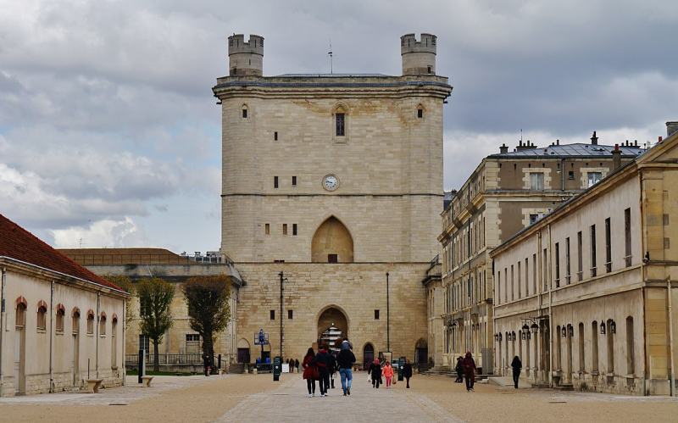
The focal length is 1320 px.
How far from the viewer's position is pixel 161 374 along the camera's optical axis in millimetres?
72500

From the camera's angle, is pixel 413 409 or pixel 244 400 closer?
pixel 413 409

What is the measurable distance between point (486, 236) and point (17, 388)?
2883cm

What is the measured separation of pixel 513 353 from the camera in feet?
177

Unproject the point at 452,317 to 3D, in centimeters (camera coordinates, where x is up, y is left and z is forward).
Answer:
(-604, -650, 7531)

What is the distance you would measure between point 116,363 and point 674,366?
23.6 m

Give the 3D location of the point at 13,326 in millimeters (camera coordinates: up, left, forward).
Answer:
(-2988, 8425, 34250)

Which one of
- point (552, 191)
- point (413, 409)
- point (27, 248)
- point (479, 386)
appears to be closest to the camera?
point (413, 409)

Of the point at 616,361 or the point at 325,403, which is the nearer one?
the point at 325,403

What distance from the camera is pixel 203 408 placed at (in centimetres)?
2864

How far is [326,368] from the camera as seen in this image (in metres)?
34.2

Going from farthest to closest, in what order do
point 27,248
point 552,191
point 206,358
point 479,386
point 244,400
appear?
point 206,358
point 552,191
point 479,386
point 27,248
point 244,400

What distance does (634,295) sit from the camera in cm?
3306

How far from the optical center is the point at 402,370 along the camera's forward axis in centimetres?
5731

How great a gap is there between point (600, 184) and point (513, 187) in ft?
71.9

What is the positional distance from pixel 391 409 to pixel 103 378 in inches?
805

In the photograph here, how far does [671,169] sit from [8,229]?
63.0ft

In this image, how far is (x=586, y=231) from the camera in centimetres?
3894

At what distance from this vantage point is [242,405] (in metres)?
29.3

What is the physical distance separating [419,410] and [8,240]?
49.6 ft

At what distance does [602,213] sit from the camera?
121ft

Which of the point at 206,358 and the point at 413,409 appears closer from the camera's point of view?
the point at 413,409

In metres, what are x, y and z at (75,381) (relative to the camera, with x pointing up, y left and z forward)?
(-5.28, 8.20, 41.16)
